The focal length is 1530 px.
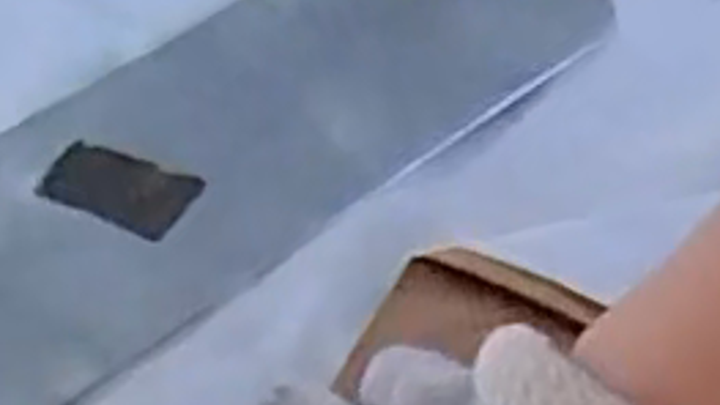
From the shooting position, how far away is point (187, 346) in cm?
40.5

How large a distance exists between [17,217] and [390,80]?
0.12m

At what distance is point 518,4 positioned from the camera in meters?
0.49

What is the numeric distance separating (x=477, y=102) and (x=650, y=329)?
0.599ft

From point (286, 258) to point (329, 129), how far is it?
0.06 m

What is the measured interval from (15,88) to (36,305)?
86mm

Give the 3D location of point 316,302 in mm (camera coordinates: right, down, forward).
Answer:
(-12, 27, 412)

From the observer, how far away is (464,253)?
40.7cm

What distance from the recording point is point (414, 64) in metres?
0.47

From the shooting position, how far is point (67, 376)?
0.40m

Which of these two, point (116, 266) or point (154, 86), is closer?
point (116, 266)

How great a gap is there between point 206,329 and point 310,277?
32mm

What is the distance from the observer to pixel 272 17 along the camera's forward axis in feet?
1.60

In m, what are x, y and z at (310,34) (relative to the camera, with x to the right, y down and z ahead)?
(-0.016, -0.054, 0.487)

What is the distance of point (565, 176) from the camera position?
0.43 meters

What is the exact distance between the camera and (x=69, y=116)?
1.503 feet

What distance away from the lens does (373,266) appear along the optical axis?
41.6 centimetres

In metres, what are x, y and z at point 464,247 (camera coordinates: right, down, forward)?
(0.028, 0.012, 0.422)

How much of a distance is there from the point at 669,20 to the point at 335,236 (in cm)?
13.5
